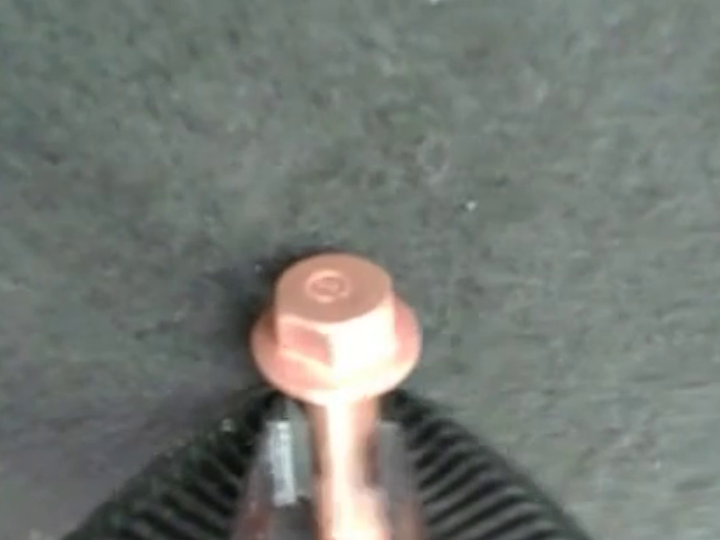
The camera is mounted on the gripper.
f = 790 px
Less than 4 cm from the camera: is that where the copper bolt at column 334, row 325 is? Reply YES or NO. NO
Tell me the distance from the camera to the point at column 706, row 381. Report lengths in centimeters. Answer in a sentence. The distance between the camera and the point at column 706, row 381 comes out to 11.2 cm.
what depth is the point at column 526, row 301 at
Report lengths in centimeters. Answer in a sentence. Relative to the camera, the point at column 526, row 301 sits at a depth of 11.0 cm.
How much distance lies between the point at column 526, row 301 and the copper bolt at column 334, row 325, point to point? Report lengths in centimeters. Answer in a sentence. The Euclidean distance from the point at column 526, row 301 to the copper bolt at column 334, row 325 measures 2.9 cm.
